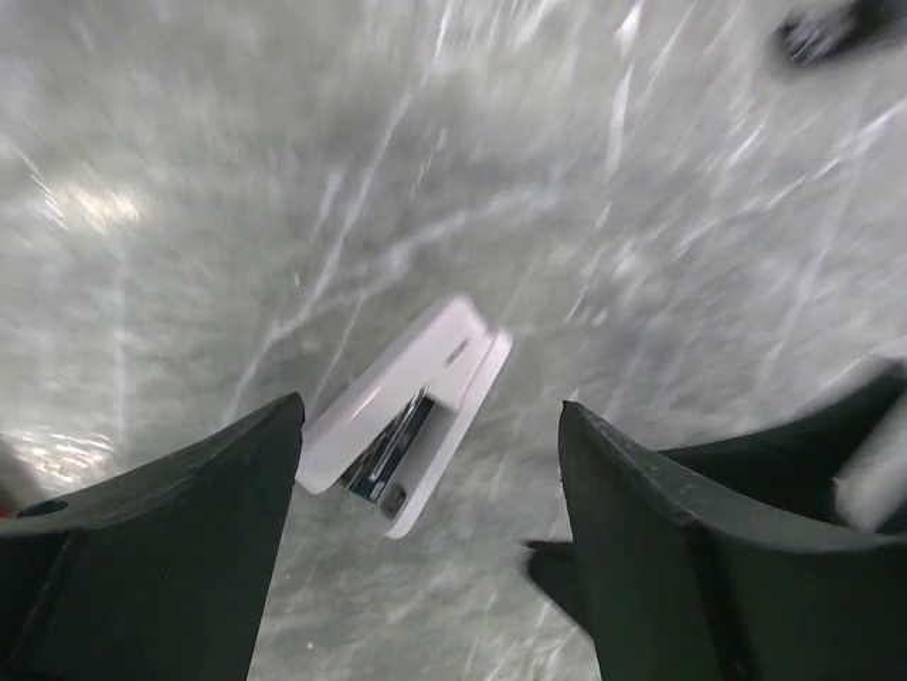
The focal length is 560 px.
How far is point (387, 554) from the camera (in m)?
0.264
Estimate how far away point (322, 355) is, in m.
0.245
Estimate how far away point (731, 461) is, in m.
0.203
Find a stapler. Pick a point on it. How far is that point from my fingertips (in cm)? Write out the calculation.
Where the fingertips would meet: pixel (429, 410), depth ≈ 14.9 cm
Stapler: pixel (386, 440), depth ≈ 23.7 cm
Forward = object depth - fingertip depth = 23.7 - 14.9 = 8.8 cm
Right of the fingertips ≈ -2.2 cm
Down from the fingertips ≈ 2.3 cm
Distance = √(forward² + right² + down²) = √(8.8² + (-2.2)² + 2.3²) = 9.4 cm
